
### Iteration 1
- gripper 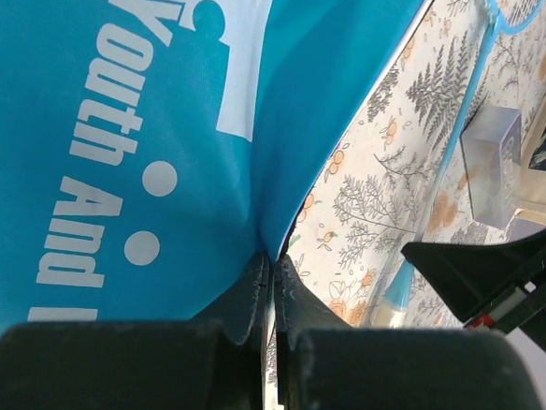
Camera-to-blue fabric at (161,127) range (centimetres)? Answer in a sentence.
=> The depth is 12.5 cm.
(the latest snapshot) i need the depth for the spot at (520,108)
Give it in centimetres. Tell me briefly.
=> Looks like 45.0 cm.

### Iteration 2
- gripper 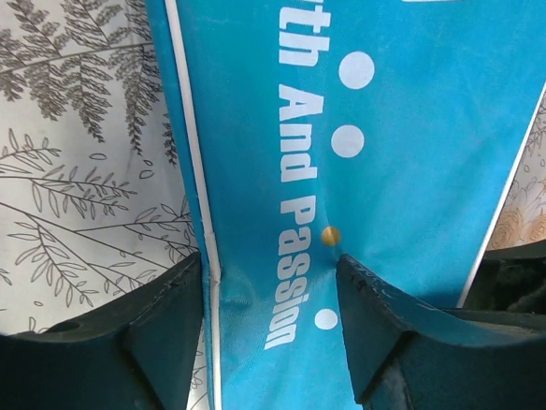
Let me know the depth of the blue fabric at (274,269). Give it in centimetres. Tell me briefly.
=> Estimated at 14.1 cm.
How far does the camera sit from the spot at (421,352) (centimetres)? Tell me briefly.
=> Approximately 6.4 cm.
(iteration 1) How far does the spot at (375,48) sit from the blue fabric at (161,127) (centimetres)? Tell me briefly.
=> Around 7.9 cm.
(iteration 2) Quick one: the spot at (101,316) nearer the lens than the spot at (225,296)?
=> yes
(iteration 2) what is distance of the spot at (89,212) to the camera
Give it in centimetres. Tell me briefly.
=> Estimated at 12.9 cm.
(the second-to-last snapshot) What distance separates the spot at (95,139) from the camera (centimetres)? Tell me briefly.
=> 11.5 cm.
